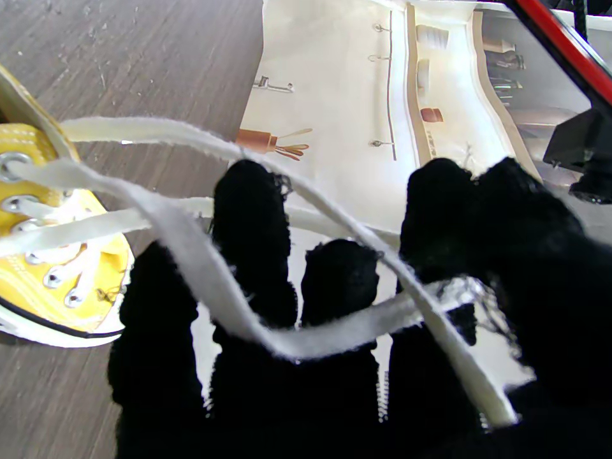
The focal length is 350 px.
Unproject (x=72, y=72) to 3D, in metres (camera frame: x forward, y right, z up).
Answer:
(0.227, -0.154, 0.103)

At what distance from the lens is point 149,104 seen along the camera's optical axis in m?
0.35

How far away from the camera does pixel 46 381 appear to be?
0.22 meters

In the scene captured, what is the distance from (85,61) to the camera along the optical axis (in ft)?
0.78

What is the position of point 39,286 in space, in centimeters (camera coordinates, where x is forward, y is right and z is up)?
(15.8, -12.4, -2.7)

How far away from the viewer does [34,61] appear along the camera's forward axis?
19.1cm

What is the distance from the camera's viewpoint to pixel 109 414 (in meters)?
0.31

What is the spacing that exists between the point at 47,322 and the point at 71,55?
17.1 centimetres

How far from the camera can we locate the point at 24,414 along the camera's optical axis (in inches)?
8.03

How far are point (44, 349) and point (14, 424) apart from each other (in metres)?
0.04

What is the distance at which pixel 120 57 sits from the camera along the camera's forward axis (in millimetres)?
288

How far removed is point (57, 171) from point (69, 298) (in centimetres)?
8.7

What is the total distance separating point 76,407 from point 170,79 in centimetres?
33.6

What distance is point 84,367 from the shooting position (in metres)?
0.27

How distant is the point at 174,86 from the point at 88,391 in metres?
0.33

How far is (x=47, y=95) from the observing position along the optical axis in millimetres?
204

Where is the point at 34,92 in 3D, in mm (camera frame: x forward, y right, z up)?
(192, -153, 77)

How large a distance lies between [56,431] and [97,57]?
271 mm
